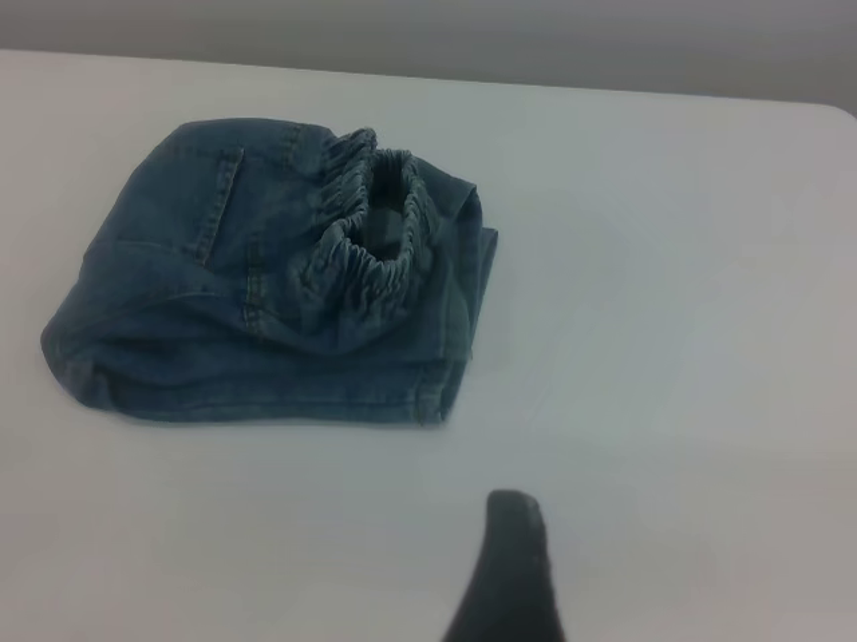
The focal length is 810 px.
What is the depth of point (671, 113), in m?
0.711
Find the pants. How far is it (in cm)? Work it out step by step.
Location: (268, 281)
Opposite edges: (80, 268), (487, 274)
Size in pixels = sqrt((487 - 80)^2 + (274 - 268)^2) = 407 px
True size: about 27.5 cm
Distance from the camera = focal length * true size / size in pixels = 810 * 27.5 / 407 = 54.7 cm
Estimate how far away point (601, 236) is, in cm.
61.0
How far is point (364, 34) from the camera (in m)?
0.819
